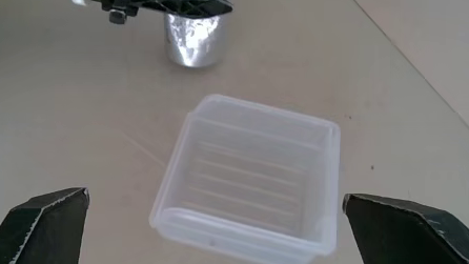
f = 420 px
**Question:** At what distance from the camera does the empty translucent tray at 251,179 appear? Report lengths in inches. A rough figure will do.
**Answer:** 12

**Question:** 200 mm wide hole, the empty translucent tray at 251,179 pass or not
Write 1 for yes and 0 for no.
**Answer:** 1

